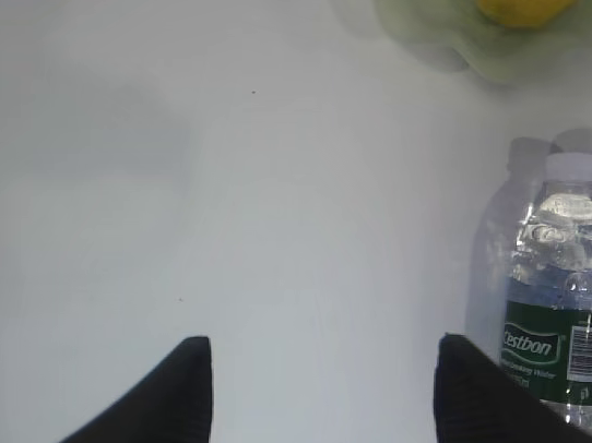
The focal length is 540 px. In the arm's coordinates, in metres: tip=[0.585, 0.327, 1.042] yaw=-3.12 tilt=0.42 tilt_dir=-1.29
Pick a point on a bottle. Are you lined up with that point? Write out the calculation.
Bottle: at (560, 277)
Where the gripper would land: (360, 292)
Offset right in the image ≈ 0.117 m
Offset up in the image ≈ 0.014 m
Image right, in the arm's axes = (cos(yaw), sin(yaw)) = (cos(-3.12), sin(-3.12)) = (-1.000, -0.022)
Image up, in the arm's axes = (-sin(yaw), cos(yaw)) = (0.022, -1.000)
Move = offset right × image right + offset up × image up = 0.117 × (-1.000, -0.022) + 0.014 × (0.022, -1.000) = (-0.117, -0.017) m
Target = tip + move = (0.585, 0.327) + (-0.117, -0.017) = (0.468, 0.310) m
Distance to move = √((-0.117)² + (-0.017)²) = 0.118 m
Lined up (within 0.02 m)? 0.118 ≥ 0.02, so no
